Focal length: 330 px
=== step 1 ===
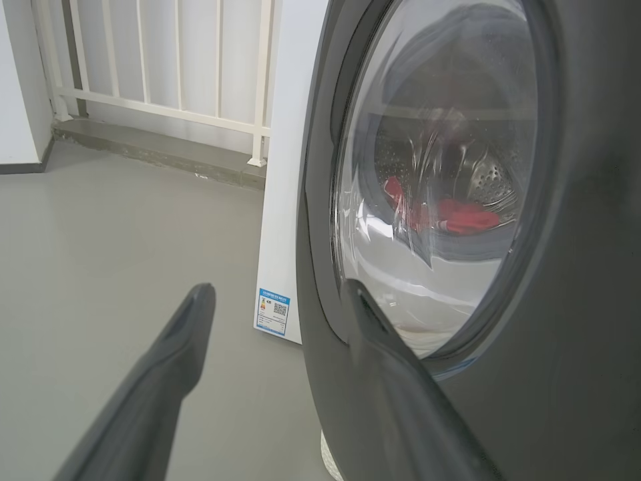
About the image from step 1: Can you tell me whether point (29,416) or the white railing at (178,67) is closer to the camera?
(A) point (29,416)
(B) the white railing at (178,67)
A
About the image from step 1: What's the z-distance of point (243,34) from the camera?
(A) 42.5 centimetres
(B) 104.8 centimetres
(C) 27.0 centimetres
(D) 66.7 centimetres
B
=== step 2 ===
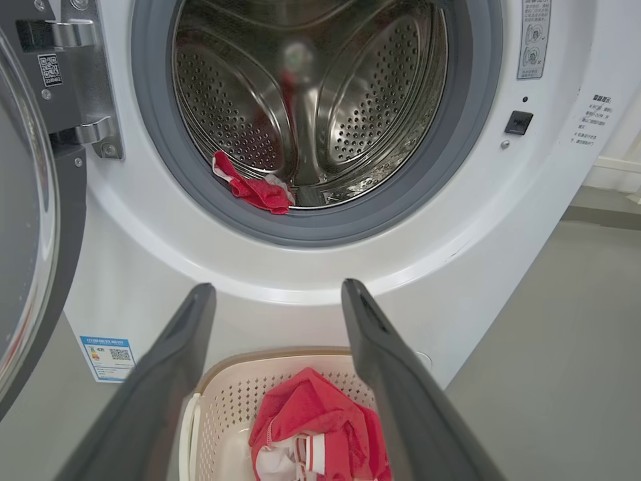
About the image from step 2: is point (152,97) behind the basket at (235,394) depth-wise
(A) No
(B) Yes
A
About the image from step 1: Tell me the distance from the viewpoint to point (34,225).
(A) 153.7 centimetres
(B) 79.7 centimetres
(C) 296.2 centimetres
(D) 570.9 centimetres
B
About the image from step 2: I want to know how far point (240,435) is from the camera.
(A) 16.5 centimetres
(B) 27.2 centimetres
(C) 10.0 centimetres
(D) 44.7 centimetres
D
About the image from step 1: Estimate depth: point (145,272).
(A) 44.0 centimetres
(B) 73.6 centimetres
B
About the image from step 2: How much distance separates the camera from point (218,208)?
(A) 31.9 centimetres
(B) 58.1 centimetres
A
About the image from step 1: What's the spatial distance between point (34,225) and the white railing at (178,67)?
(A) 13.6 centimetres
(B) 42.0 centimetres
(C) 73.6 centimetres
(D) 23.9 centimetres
C
